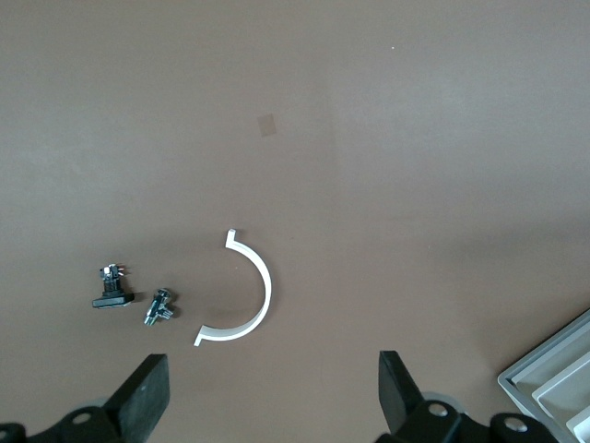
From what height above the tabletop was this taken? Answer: Approximately 0.54 m
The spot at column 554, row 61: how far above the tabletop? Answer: Approximately 0.00 m
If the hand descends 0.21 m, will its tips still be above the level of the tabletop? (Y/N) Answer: Y
